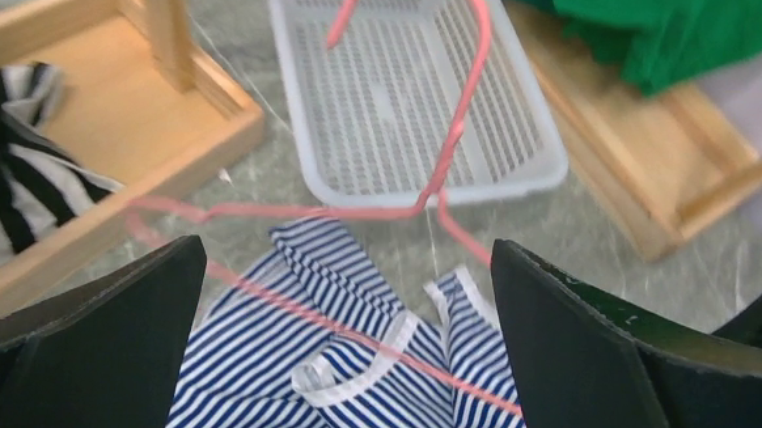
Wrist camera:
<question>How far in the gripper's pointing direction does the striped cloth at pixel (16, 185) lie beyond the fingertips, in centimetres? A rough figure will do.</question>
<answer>20 centimetres</answer>
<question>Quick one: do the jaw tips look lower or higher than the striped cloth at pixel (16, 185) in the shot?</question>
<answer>lower</answer>
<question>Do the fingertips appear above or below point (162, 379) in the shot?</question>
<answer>above</answer>
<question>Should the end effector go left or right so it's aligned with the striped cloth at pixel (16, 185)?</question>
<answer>left</answer>
